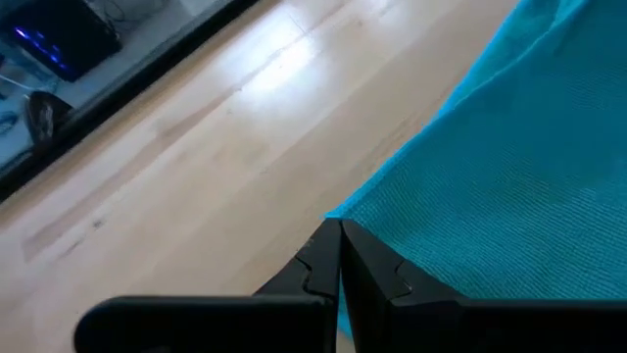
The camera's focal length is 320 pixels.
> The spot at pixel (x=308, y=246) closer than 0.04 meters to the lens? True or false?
false
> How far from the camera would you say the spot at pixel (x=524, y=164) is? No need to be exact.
about 0.16 meters
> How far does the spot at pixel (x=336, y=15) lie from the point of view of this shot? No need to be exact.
about 0.26 meters
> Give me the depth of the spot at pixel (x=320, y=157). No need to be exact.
about 0.20 meters
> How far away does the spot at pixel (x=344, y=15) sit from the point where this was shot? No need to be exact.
about 0.26 meters
